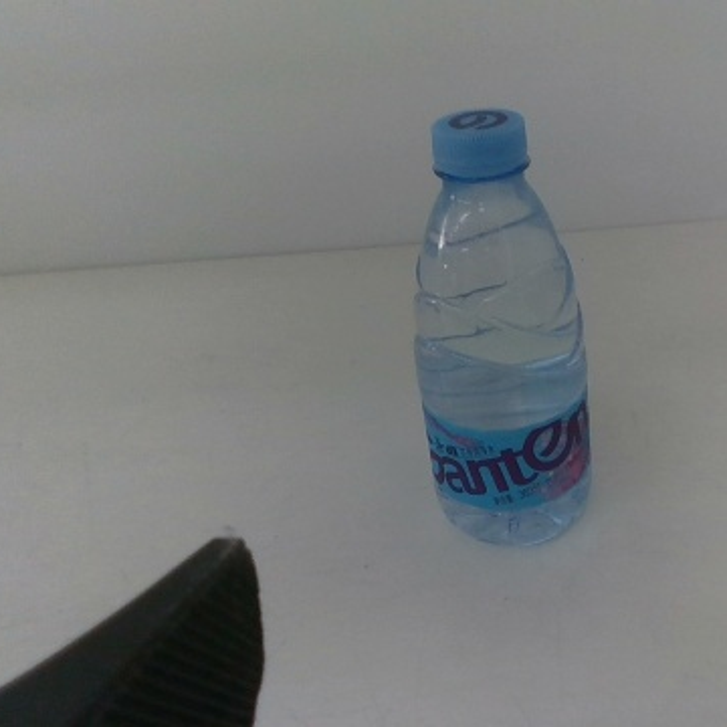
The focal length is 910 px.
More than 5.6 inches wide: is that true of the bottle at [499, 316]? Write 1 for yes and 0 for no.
0
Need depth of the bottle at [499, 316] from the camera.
31.6 centimeters.
